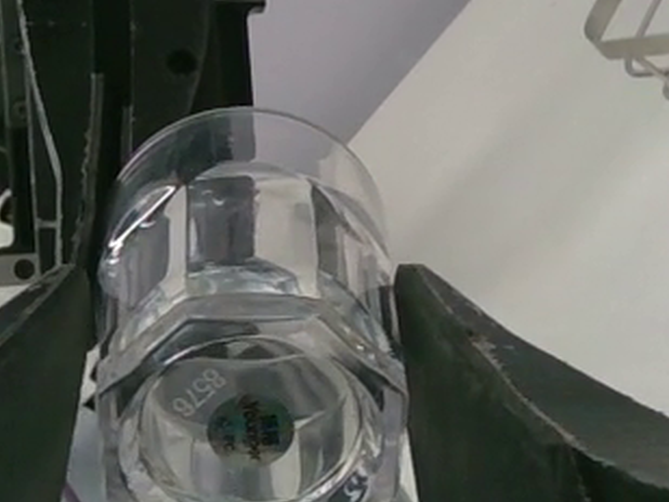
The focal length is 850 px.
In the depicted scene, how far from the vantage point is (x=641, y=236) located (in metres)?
0.494

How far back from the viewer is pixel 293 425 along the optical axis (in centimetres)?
13.9

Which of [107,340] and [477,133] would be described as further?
[477,133]

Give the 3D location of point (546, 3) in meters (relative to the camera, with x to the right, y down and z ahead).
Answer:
(0.176, -0.207, 0.707)

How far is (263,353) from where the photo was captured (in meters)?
0.132

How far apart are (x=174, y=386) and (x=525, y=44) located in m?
0.622

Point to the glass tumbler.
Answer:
[250, 338]

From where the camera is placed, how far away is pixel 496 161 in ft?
2.091

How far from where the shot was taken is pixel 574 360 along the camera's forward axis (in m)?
0.482

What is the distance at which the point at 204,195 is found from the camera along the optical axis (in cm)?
15.3

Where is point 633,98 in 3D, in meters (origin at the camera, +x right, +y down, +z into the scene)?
(0.194, -0.101, 0.564)

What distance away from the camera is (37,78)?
216 millimetres

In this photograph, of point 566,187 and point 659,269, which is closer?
point 659,269

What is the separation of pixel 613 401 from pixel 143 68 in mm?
158

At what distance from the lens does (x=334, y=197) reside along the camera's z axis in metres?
0.161

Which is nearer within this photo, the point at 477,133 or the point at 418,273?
the point at 418,273

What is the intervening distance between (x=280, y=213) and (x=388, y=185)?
58.6 centimetres

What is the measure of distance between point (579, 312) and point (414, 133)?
296mm
